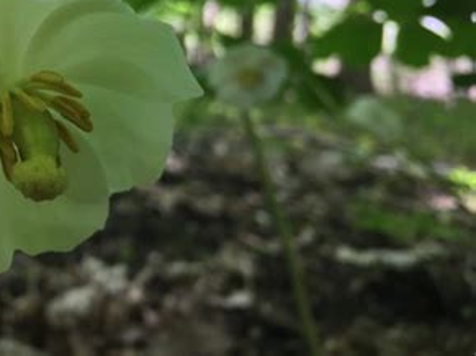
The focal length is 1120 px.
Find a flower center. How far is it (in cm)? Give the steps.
Pixel: (31, 133)
Endpoints: (8, 180), (59, 74)
Size in pixels = √((59 − 8)² + (180 − 74)²) = 118 px
Actual size ≈ 1.6 cm
Distance = focal length × actual size ÷ size in pixels = 1120 × 1.6 ÷ 118 = 15.2 cm
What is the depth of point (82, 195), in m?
0.161
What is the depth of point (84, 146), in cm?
16.2
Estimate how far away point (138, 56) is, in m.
0.152
